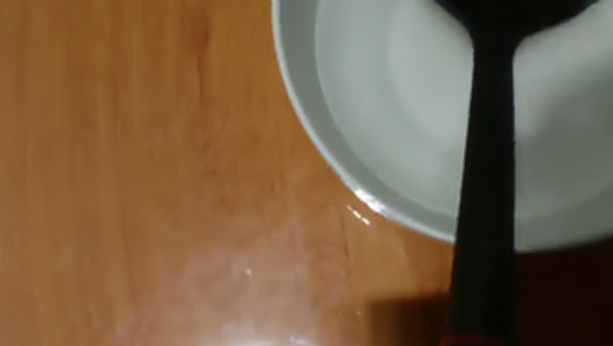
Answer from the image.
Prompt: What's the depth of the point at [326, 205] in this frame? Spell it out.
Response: thirty-eight centimetres

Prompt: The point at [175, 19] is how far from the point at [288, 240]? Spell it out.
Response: eleven centimetres

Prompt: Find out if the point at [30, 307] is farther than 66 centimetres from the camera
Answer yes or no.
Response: no

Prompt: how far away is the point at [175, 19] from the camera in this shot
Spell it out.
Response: thirty-nine centimetres

